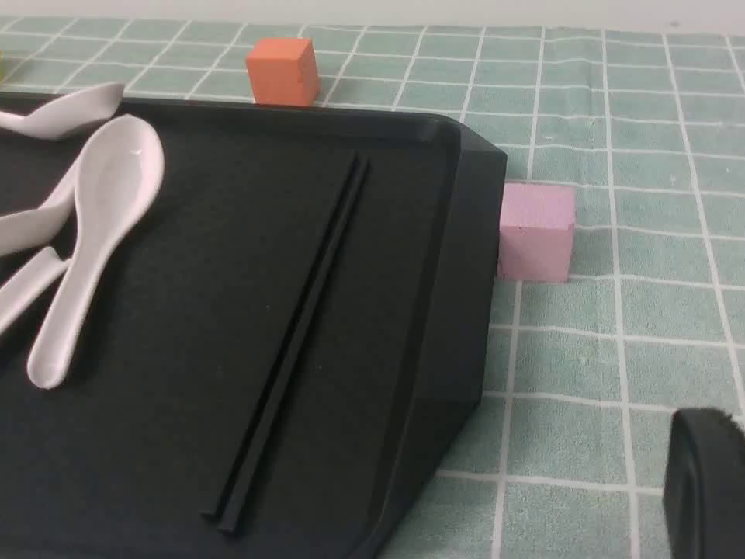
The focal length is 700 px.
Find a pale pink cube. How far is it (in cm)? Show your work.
Pixel: (537, 231)
Opposite edges: (533, 281), (540, 184)
Size in the image = sqrt((540 - 533)^2 + (281 - 184)^2) = 97 px
Physical size: about 4.6 cm
Distance = focal length * physical size / size in the image = 700 * 4.6 / 97 = 33.2 cm
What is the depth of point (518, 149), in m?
0.425
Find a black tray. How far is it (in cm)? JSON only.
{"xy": [181, 310], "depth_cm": 31.9}
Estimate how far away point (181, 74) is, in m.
0.503
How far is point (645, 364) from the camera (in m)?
0.296
